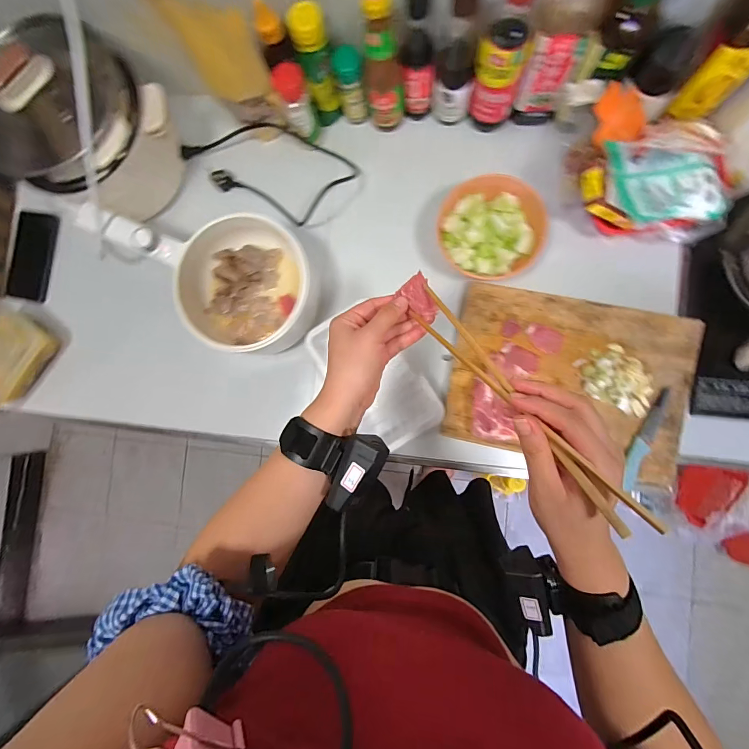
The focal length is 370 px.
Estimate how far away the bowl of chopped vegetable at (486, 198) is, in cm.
53.6
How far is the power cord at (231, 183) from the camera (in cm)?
60.2
